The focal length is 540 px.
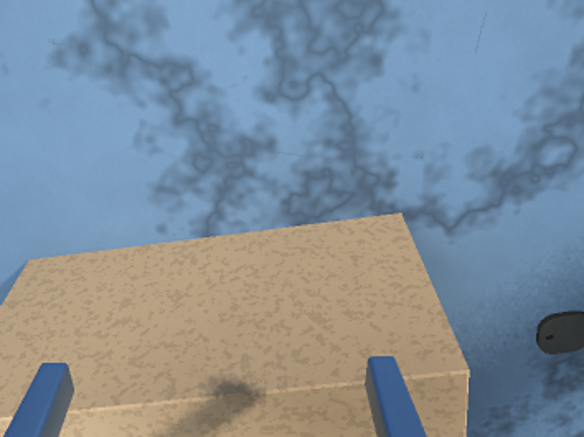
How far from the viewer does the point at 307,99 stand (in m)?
0.224

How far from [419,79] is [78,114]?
0.470 feet

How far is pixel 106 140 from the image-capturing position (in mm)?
229

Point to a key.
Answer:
(574,330)

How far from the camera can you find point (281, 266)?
0.232 metres

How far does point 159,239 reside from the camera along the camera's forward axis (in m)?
0.258

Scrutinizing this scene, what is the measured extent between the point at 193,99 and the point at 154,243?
77 millimetres

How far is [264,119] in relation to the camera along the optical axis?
0.228 metres

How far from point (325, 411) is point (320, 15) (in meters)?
0.144

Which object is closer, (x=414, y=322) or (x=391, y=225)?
(x=414, y=322)

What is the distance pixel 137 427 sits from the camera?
0.608 ft

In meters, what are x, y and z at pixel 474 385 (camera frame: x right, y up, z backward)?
(0.103, -0.094, -0.323)

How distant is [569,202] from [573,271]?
0.042m

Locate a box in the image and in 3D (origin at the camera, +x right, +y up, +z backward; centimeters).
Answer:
(218, 365), at (-2.6, -5.1, -19.0)

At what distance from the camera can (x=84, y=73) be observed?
0.212m

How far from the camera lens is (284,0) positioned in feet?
0.662

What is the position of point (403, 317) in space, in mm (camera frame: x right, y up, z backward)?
(39, -35, -200)
